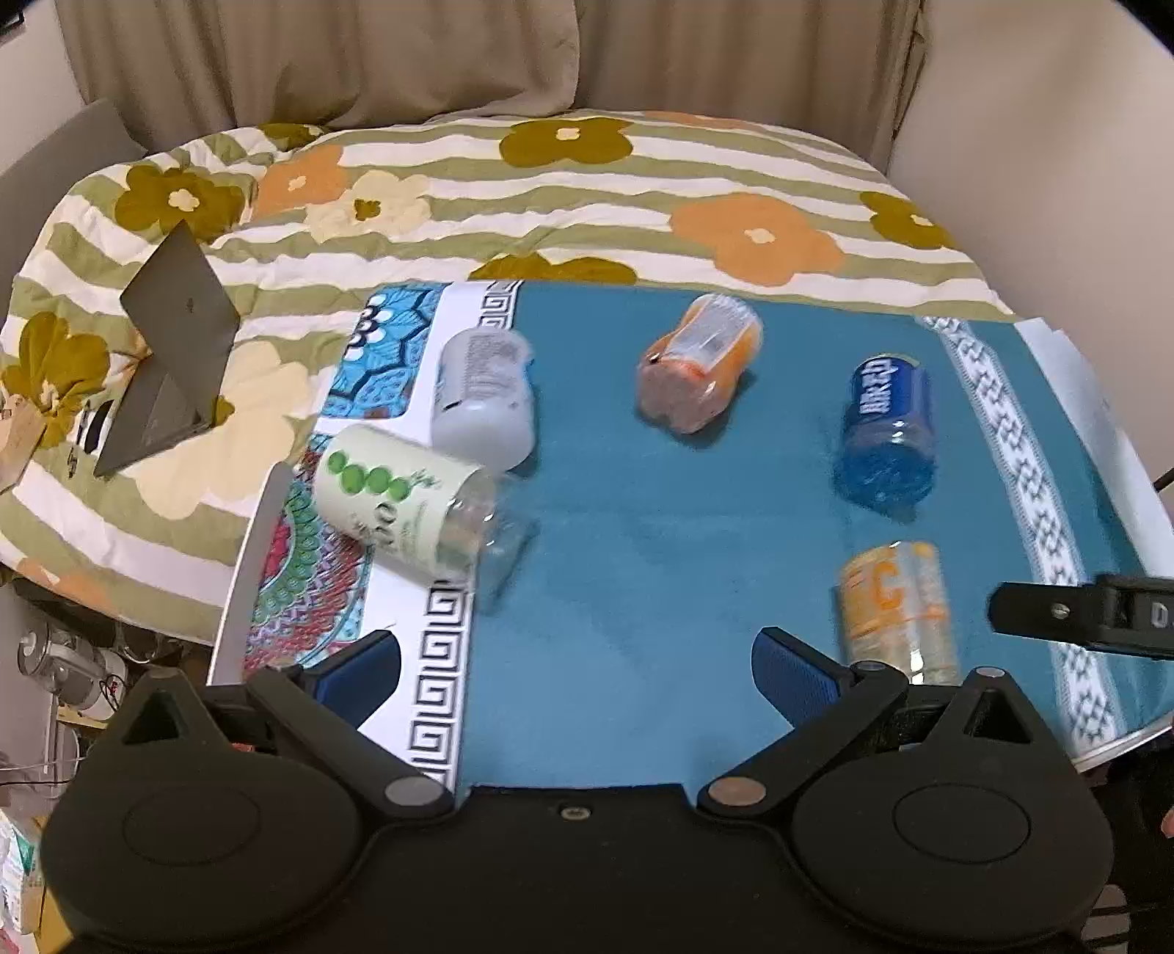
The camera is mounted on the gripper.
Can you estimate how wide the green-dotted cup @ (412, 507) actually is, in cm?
Around 5.7 centimetres, I'd say.
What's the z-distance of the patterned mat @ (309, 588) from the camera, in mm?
About 288 millimetres.
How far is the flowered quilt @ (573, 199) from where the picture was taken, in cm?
Depth: 82.5 centimetres.
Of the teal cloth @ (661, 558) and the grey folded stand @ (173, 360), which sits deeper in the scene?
The grey folded stand, I'd say.
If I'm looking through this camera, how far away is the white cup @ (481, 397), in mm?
288 millimetres.
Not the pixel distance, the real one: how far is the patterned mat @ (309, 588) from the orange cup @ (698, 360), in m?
roughly 0.261 metres
